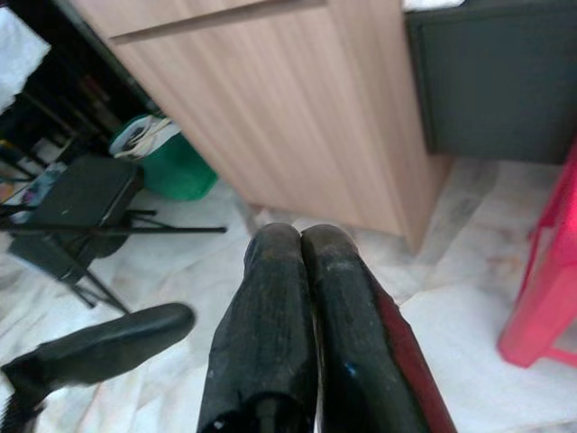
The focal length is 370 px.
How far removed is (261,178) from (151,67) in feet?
1.233

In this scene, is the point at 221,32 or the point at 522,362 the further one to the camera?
the point at 522,362

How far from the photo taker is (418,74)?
0.665m

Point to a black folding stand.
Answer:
(81, 203)

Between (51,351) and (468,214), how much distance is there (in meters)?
0.973

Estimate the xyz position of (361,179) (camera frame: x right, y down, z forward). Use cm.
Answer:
(15.9, -7.7, 74.8)

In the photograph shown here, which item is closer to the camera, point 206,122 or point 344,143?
point 344,143

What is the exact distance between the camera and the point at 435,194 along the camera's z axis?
95.1 cm

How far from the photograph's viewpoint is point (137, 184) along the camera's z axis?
1.045m

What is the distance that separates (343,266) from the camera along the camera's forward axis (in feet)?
0.242

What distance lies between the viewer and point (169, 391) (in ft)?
3.362

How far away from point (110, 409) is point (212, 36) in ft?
3.519

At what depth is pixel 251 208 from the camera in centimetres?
128.9

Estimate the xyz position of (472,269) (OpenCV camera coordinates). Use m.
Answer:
(0.453, 0.126, 0.868)

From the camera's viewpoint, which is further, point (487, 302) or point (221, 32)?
point (487, 302)

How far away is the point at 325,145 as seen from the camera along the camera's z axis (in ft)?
2.318

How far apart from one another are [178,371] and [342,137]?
815 millimetres

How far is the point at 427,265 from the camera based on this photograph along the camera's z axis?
917 mm

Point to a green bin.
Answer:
(166,159)
